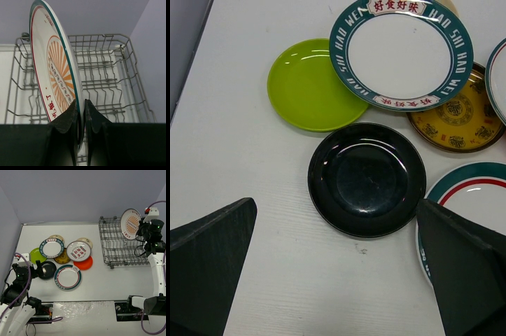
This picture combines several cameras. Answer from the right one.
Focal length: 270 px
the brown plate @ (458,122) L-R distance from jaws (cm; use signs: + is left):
-16.1
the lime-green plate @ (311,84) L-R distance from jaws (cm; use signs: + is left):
+4.8
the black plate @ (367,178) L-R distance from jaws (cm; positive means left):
-3.1
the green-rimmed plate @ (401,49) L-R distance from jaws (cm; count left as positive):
-8.4
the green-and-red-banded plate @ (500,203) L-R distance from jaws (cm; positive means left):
-20.5
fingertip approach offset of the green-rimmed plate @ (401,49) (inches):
12.0
